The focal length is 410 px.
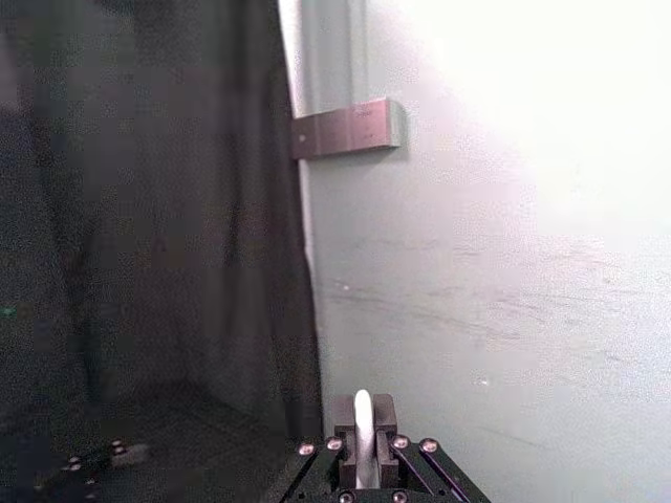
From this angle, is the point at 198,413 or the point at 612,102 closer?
the point at 612,102

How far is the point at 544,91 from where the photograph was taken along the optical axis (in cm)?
62.2

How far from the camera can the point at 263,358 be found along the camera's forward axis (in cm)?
100.4

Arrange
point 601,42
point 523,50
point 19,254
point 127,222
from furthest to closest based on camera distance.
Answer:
1. point 127,222
2. point 19,254
3. point 523,50
4. point 601,42

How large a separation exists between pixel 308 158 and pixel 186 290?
1.335 feet

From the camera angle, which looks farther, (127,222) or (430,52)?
(127,222)

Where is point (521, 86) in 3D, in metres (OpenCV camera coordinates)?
(0.292, -0.260, 0.641)

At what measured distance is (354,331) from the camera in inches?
37.43

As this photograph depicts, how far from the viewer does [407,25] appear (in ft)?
2.459

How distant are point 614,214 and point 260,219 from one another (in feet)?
2.235

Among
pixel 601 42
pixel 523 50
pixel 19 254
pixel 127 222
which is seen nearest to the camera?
pixel 601 42

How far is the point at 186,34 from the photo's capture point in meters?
0.848

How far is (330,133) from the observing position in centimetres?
86.1

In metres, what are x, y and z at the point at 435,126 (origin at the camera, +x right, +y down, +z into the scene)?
(0.182, -0.228, 0.746)

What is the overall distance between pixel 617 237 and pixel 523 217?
0.132 metres

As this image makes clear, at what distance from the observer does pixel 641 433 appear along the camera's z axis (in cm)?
60.7

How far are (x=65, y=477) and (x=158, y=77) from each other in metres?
0.719

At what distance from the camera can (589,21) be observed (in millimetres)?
572

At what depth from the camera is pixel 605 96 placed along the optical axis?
1.880ft

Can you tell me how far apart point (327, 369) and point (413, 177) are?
525 mm

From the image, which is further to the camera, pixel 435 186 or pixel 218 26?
pixel 218 26

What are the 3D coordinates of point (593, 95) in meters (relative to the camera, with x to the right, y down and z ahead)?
(0.368, -0.222, 0.581)

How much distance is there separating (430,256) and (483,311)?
141mm
